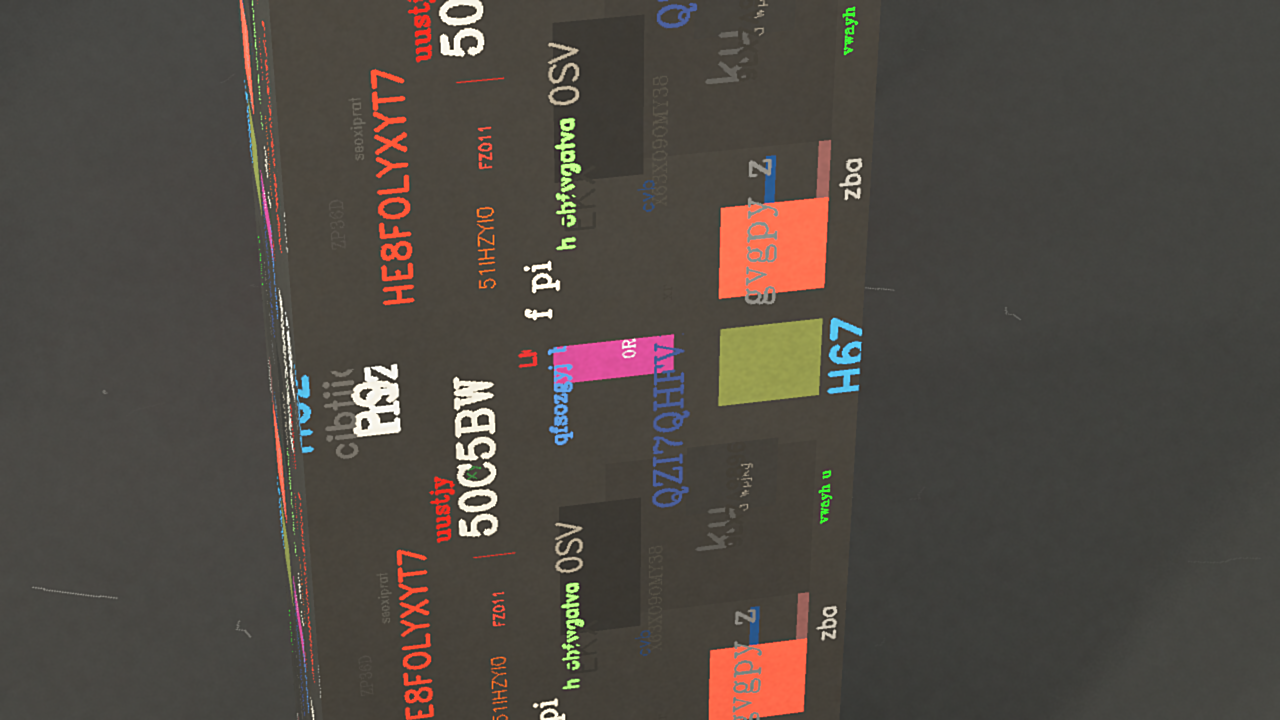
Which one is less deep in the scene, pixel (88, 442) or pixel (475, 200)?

pixel (475, 200)

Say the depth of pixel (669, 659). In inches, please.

15.6 inches

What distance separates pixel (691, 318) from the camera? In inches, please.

14.4 inches

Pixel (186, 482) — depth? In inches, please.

21.5 inches

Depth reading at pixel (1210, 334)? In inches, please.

23.0 inches

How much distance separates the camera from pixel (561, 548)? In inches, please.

15.0 inches

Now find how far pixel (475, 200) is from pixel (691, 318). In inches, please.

1.3 inches

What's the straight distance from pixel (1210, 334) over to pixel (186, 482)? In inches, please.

7.8 inches

